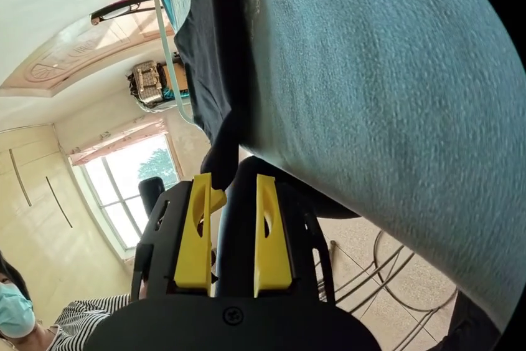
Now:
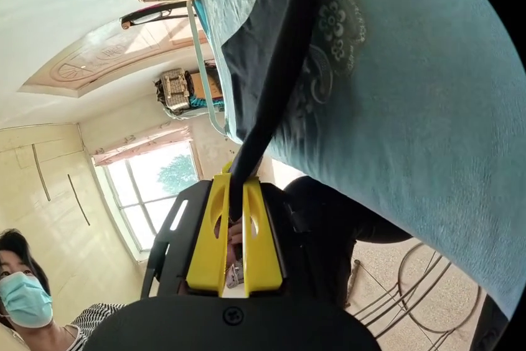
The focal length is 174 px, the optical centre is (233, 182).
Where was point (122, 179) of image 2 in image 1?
[101, 178]
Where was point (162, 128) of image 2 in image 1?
[137, 123]
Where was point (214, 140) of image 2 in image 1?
[190, 132]
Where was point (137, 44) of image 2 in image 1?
[107, 39]
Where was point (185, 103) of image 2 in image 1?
[158, 95]
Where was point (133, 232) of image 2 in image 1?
[116, 231]
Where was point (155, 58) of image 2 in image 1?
[127, 52]
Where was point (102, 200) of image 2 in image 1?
[82, 200]
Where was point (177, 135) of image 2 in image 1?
[152, 129]
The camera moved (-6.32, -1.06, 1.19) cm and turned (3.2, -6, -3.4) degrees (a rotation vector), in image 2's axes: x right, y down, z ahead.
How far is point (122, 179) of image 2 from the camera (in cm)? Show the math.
Match in image 1: (101, 178)
Lens distortion: too large to triangulate
Depth ≈ 381.0 cm
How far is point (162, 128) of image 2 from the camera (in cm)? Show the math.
Match in image 1: (137, 123)
Lens distortion: too large to triangulate
Depth ≈ 322.6 cm
